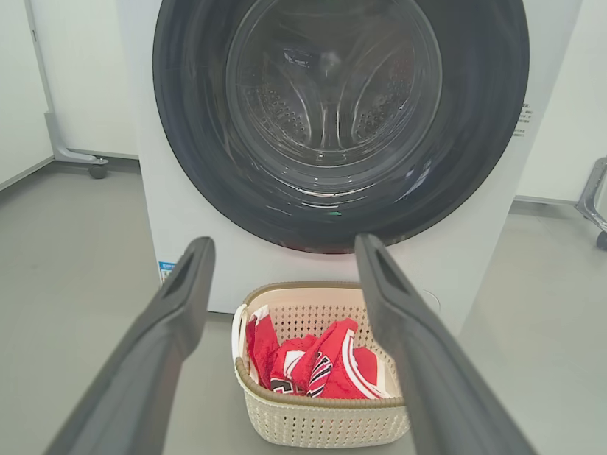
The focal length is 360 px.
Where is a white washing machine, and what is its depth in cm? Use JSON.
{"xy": [345, 48], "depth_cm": 52.7}
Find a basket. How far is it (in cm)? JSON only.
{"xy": [296, 420], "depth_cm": 48.1}
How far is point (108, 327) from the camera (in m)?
0.650
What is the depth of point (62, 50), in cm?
108.8
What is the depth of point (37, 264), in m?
0.775
